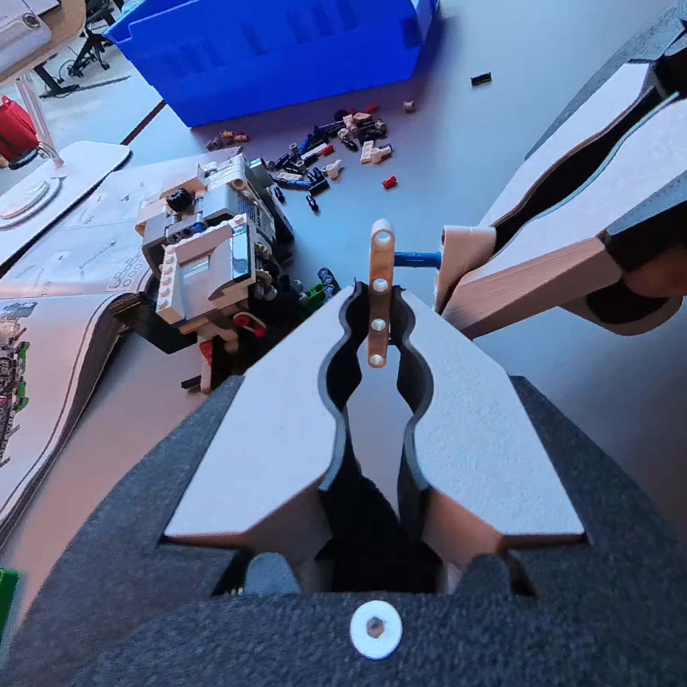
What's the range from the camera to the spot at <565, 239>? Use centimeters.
10.2 cm

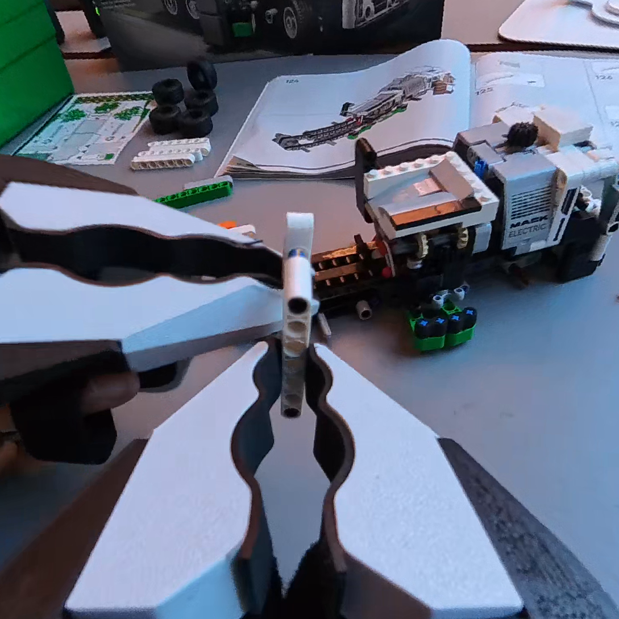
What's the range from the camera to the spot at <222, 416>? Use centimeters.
9.8 cm

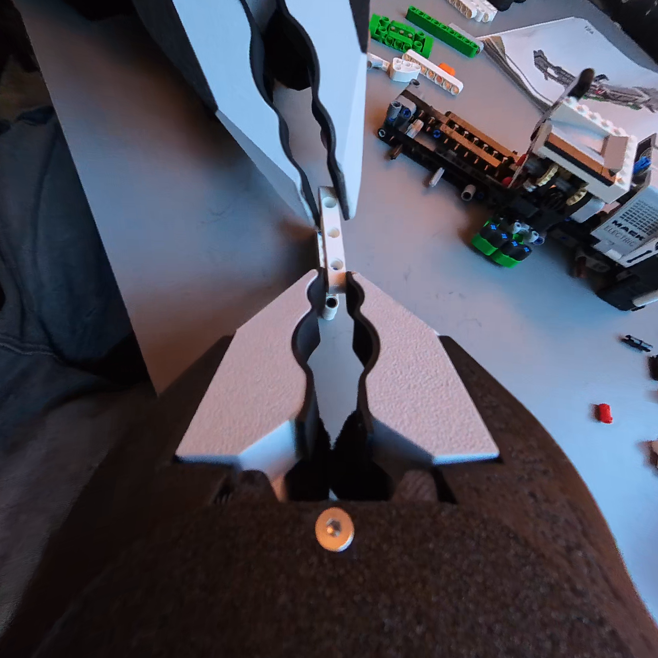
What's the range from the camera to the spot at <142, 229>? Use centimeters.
16.5 cm

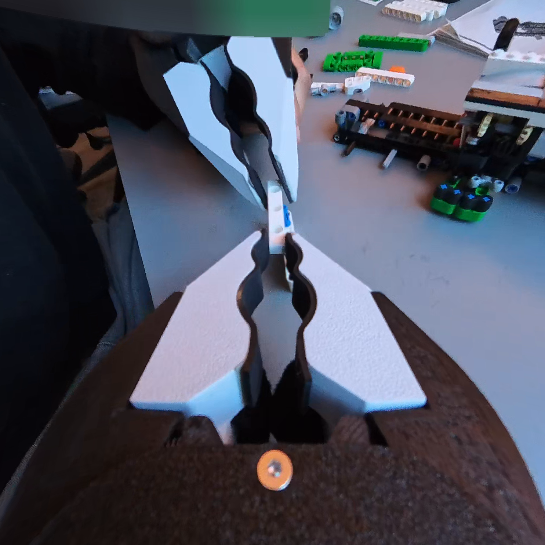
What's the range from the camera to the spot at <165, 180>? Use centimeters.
26.5 cm

